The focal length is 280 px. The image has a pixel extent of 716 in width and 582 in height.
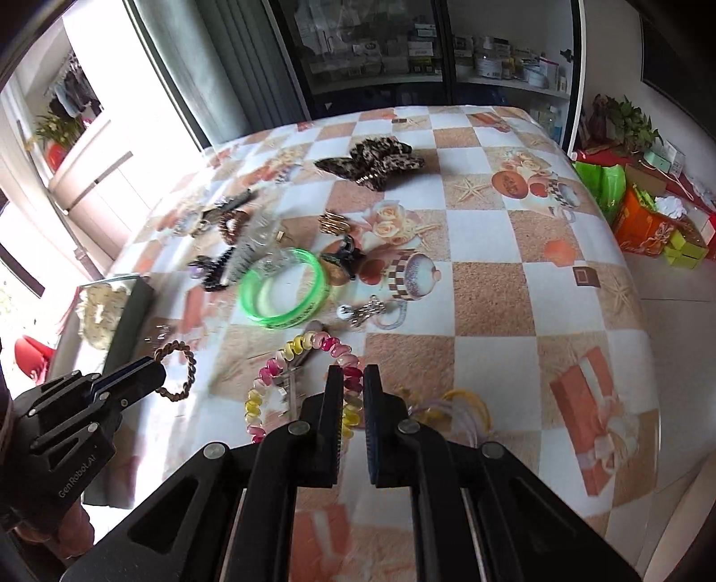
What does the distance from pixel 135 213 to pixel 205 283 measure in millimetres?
1176

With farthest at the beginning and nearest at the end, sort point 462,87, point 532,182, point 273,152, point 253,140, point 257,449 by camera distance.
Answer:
point 462,87
point 253,140
point 273,152
point 532,182
point 257,449

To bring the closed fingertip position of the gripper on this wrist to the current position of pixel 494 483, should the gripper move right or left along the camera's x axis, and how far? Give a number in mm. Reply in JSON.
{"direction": "right", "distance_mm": 36}

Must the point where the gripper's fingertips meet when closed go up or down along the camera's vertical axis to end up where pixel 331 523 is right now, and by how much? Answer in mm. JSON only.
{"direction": "down", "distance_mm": 100}

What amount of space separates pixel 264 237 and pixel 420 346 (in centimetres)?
16.9

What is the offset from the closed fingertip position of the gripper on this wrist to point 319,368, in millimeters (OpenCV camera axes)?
(-23, 8, 63)

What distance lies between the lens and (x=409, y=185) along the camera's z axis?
0.898 feet

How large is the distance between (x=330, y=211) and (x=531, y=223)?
0.20 metres

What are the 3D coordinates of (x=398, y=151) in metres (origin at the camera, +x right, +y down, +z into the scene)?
(0.053, -0.171, 0.267)

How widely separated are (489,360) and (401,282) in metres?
0.09

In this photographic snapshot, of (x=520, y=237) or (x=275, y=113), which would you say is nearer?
(x=520, y=237)

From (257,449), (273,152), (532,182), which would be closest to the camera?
(257,449)

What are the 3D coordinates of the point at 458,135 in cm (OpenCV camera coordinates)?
(15.2, -24.1, 31.4)

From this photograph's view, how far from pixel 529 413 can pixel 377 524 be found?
0.12m

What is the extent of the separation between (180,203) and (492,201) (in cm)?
47.5

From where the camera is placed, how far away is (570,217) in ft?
0.64

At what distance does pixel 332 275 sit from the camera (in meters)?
0.23

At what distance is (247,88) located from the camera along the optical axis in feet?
1.53

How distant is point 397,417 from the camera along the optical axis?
3.43 inches

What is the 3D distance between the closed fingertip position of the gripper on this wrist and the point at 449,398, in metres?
0.07

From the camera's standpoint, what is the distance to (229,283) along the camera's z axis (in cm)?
23.7

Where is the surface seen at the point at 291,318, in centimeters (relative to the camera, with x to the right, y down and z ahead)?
(-4.6, 0.9, 20.8)

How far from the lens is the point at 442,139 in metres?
0.32

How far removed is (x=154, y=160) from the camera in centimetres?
57.6

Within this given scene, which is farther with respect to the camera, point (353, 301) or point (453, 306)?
point (353, 301)

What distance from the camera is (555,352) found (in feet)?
0.49
